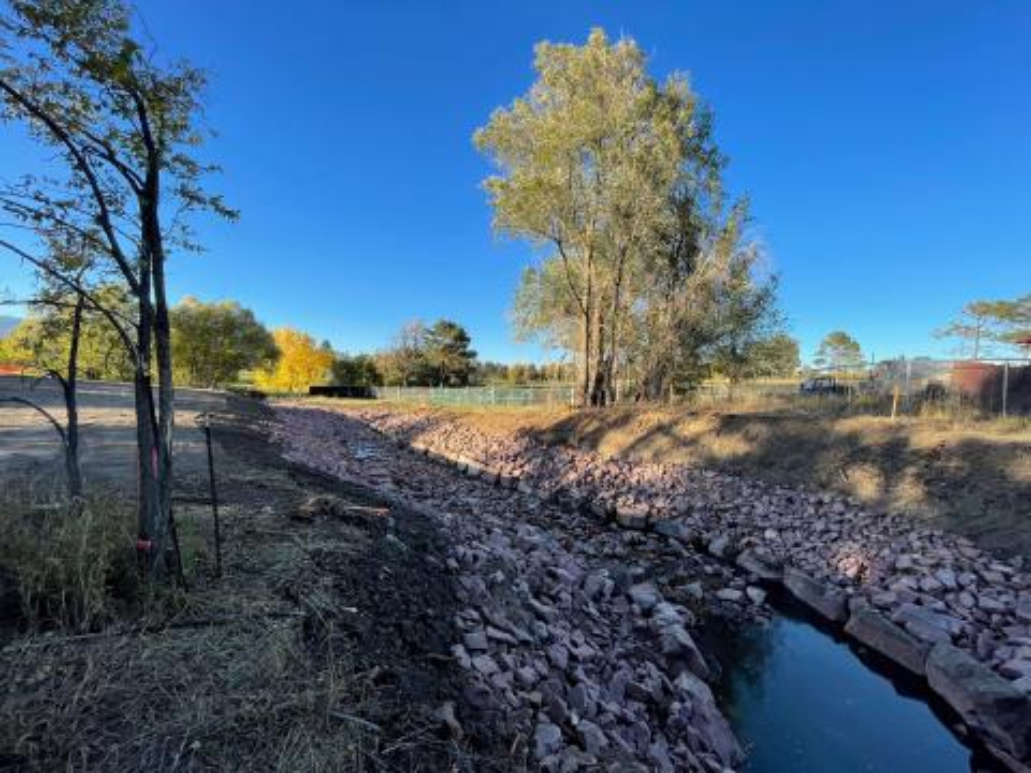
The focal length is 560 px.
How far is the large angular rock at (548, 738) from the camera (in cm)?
334.4
